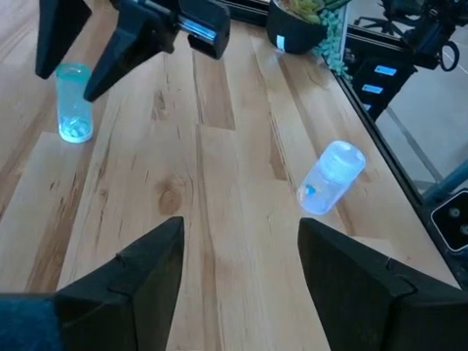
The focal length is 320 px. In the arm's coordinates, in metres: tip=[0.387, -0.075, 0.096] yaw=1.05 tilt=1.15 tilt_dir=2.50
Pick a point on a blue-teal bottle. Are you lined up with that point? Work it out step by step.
Blue-teal bottle: at (338, 167)
Going straight down, the gripper lands at: (191, 337)
Offset right in the image ≈ 0.098 m
Offset up in the image ≈ 0.113 m
Image right, in the arm's axes = (cos(yaw), sin(yaw)) = (cos(1.05), sin(1.05)) = (0.498, 0.867)
Image up, in the arm's axes = (-sin(yaw), cos(yaw)) = (-0.867, 0.498)
Move = offset right × image right + offset up × image up = 0.098 × (0.498, 0.867) + 0.113 × (-0.867, 0.498) = (-0.049, 0.141) m
Target = tip + move = (0.387, -0.075) + (-0.049, 0.141) = (0.338, 0.066) m
Length of the move = √((-0.049)² + 0.141²) = 0.149 m
Lined up (within 0.02 m)? 0.149 ≥ 0.02, so no
